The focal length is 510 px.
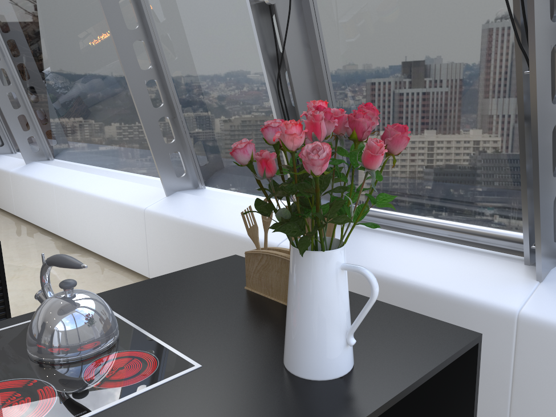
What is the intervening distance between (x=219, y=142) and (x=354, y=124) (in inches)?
112

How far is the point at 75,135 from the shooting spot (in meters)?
5.80

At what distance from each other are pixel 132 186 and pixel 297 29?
2.52 metres

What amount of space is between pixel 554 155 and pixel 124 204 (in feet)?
10.7

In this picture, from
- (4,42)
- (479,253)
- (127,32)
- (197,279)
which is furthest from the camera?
(4,42)

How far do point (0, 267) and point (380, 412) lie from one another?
6.46 feet

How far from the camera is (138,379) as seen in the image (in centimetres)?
112

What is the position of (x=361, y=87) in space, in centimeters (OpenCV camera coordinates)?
(44, -64, 266)

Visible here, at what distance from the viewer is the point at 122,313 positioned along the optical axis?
1.47 metres

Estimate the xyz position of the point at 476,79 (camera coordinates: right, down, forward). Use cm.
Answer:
(87, -56, 220)

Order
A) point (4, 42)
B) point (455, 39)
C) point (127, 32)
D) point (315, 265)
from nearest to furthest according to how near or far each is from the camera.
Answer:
point (315, 265), point (455, 39), point (127, 32), point (4, 42)

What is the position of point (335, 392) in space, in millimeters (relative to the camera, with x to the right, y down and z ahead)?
(120, 382, 1052)

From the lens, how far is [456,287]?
7.11 ft

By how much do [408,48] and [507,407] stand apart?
1.61m

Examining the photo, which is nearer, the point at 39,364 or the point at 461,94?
the point at 39,364

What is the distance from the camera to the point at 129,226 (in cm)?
424

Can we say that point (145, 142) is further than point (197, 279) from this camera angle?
Yes

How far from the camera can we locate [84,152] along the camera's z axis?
19.2ft

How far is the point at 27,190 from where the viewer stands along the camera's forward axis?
6.08 meters

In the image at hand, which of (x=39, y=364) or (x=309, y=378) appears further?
(x=39, y=364)

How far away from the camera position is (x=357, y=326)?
109cm

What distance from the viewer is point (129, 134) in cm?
482

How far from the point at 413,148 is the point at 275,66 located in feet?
2.78
